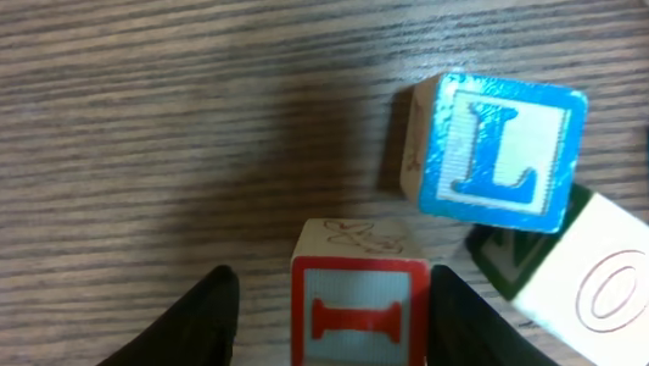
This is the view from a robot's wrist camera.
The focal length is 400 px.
From the wrist cam's point of view, where is the blue block at x=496, y=127 relative to the gripper's aim, horizontally and vertically?
3.5 centimetres right and 4.1 centimetres up
The pale wooden cube at x=600, y=279 sits on which side of the fingers, left or right?
right
Vertically, in the gripper's view, how far is the pale wooden cube at x=600, y=279 from the jaws' center line?
1.3 centimetres up
